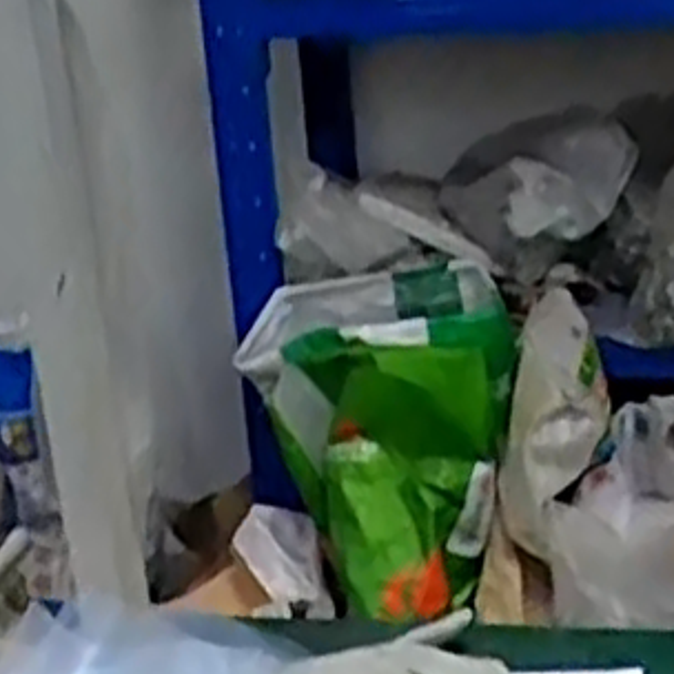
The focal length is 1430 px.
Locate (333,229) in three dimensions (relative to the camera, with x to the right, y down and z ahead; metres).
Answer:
(-0.004, -0.146, 1.946)

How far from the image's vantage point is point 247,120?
1.906 m

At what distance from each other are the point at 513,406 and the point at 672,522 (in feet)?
0.868

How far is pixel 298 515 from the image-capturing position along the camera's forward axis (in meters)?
1.886

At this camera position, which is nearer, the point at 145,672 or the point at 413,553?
the point at 145,672

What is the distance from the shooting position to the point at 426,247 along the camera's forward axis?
6.544ft

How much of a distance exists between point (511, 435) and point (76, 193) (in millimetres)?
1026

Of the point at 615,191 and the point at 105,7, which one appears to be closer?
the point at 615,191

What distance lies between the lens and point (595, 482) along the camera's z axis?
5.928 feet

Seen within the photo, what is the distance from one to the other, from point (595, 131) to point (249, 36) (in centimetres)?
49.4

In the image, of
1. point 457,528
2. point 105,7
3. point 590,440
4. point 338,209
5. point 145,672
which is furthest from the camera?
point 105,7

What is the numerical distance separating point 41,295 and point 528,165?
127.5 centimetres

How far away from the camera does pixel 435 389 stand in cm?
165.4

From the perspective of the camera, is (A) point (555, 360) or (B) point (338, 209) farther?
(B) point (338, 209)

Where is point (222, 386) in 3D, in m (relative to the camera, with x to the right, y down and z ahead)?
(-0.204, 0.090, 2.558)

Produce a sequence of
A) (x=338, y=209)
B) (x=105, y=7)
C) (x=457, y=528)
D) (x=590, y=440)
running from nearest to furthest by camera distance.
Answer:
(x=590, y=440) → (x=457, y=528) → (x=338, y=209) → (x=105, y=7)

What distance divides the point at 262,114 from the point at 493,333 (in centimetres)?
43.5

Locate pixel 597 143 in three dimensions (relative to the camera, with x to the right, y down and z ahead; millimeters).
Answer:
(359, -267, 1969)

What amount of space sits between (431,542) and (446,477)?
0.087m

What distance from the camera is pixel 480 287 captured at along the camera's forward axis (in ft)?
6.033

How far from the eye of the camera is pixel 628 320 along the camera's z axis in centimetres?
215.6

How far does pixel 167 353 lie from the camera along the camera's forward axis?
238.0cm

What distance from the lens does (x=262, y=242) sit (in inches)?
76.73
